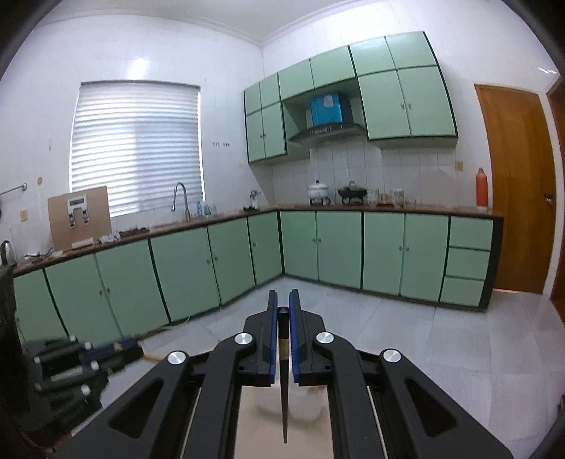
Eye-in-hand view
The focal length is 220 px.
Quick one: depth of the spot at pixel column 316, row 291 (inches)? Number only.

80.9

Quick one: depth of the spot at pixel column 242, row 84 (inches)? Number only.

93.4

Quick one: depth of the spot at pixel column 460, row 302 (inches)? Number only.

49.1

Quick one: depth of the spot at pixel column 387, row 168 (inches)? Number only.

77.0

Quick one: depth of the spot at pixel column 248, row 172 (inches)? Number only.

104.4

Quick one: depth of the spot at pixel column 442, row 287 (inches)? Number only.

53.2

